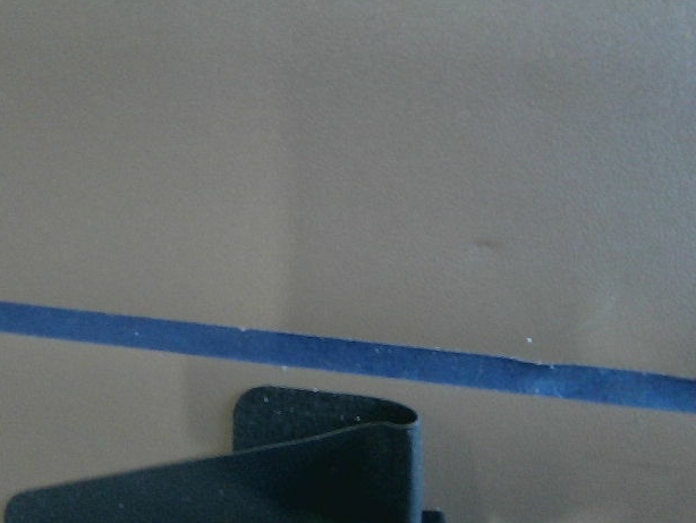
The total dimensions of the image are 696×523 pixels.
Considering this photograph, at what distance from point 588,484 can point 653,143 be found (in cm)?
9.5

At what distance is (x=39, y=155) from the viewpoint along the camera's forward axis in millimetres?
158

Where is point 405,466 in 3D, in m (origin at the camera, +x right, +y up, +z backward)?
(0.016, -0.058, -0.147)

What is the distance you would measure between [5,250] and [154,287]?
51 millimetres

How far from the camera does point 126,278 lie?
6.34 inches

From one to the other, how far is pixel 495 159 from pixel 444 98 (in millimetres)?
21

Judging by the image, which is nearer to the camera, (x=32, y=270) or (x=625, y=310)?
(x=625, y=310)

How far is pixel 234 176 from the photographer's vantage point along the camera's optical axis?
0.495 ft

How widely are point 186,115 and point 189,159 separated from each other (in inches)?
0.49

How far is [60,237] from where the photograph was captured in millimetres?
162

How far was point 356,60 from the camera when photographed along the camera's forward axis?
0.461 feet

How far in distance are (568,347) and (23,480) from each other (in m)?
0.180

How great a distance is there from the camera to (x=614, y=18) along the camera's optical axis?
13.0 cm

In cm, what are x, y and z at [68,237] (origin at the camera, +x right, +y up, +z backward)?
(-8.6, 0.7, -16.2)

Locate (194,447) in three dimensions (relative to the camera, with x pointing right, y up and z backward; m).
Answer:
(-0.048, -0.058, -0.164)

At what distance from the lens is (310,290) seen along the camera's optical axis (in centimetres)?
15.3

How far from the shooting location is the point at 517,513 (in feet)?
0.499

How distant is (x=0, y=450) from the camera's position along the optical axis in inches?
6.94

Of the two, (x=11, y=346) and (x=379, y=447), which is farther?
(x=11, y=346)

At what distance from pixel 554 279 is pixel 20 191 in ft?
0.525
